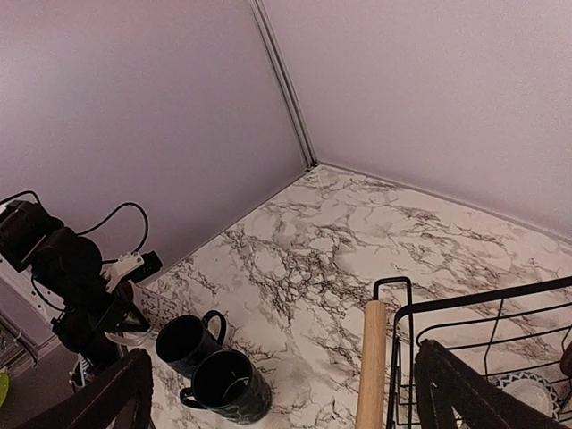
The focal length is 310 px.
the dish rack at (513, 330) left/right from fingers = right: 33.1 centimetres
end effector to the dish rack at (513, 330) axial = 15.6 centimetres
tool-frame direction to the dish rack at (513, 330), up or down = down
